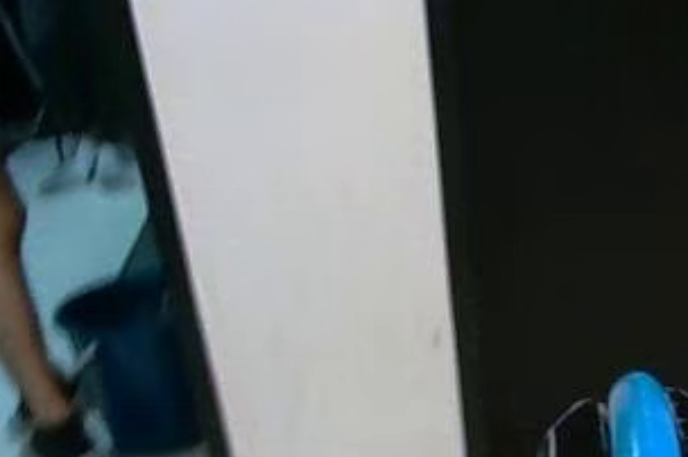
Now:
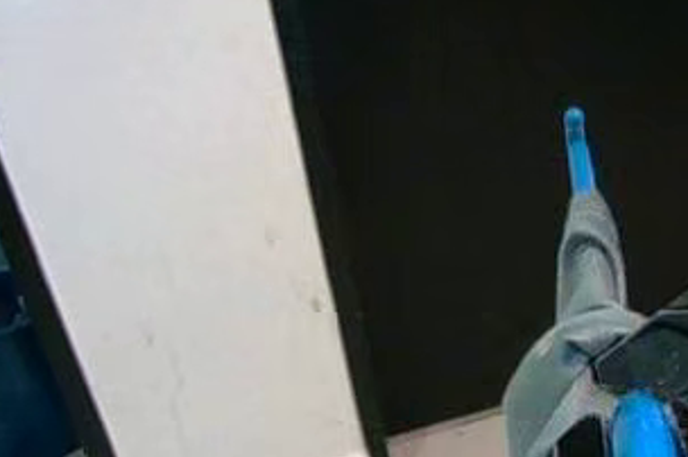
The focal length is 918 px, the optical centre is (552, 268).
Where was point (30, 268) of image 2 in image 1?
[181, 273]
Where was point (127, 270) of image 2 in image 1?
[267, 284]
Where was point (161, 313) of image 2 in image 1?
[293, 328]
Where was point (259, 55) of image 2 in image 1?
[412, 93]
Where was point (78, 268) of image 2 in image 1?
[223, 277]
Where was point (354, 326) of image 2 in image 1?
[470, 361]
